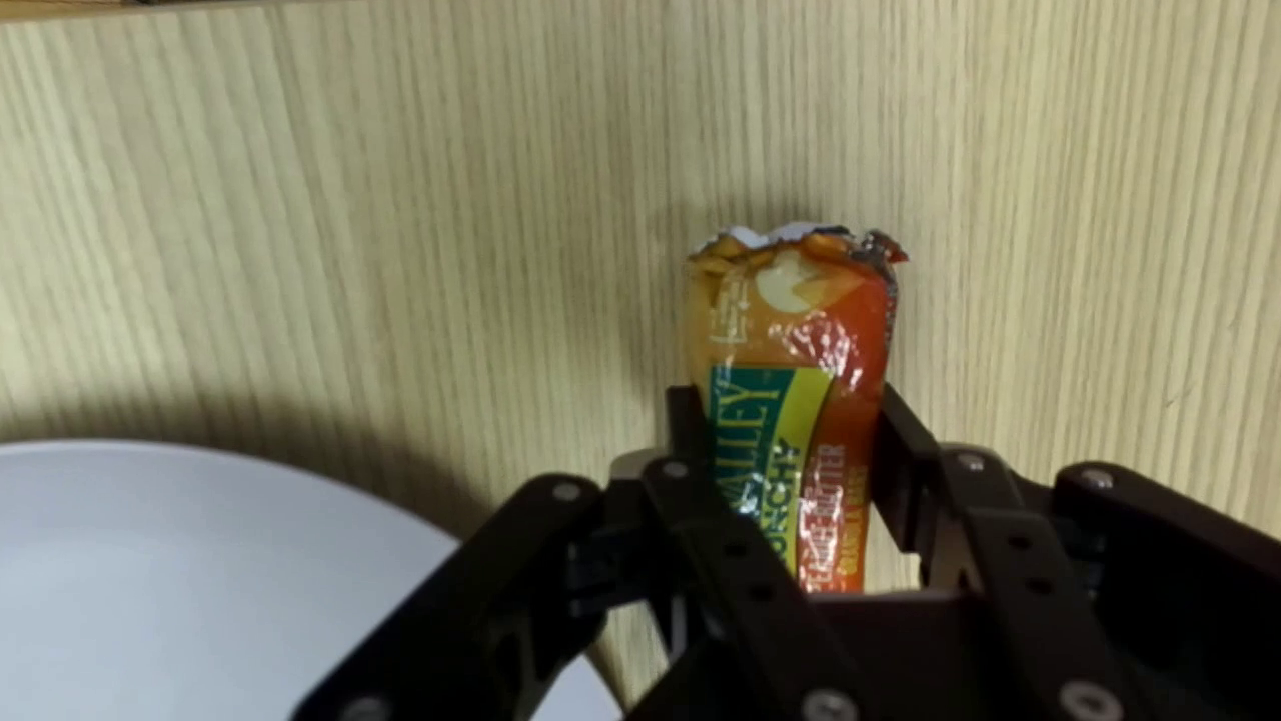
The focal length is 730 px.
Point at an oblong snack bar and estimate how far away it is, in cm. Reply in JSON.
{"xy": [785, 319], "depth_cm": 14.4}
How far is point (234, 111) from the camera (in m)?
0.16
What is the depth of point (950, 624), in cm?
9.0
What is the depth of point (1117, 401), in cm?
20.6
